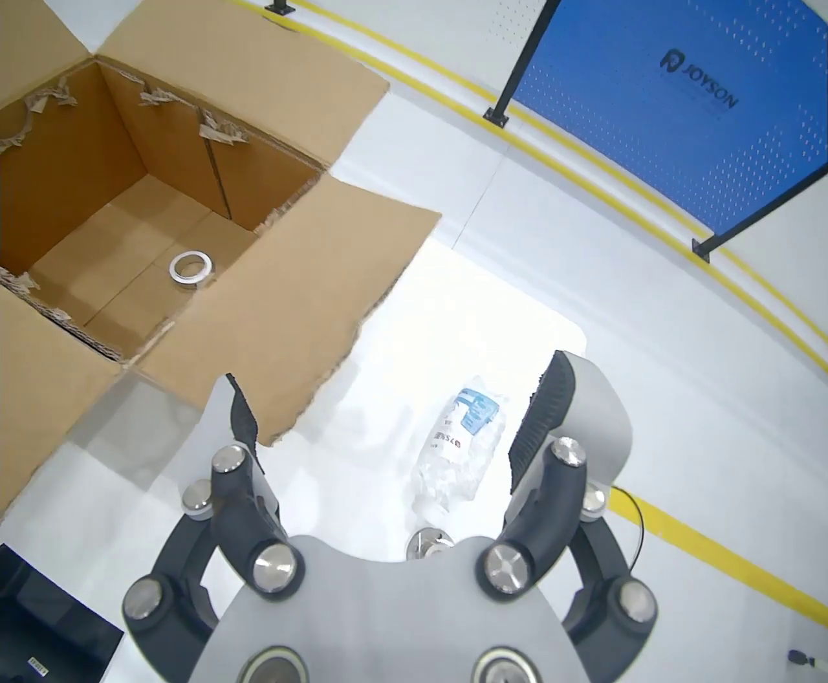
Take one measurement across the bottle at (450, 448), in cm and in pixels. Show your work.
Actual size ≈ 7.8 cm
Edges: (427, 438), (488, 465)
Size in the image = sqrt((488 - 427)^2 + (465 - 438)^2) = 67 px
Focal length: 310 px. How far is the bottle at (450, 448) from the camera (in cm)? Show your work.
Distance = focal length * actual size / size in the image = 310 * 7.8 / 67 = 36.1 cm
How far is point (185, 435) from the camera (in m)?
0.318
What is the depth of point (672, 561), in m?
1.023
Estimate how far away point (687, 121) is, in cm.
146.6
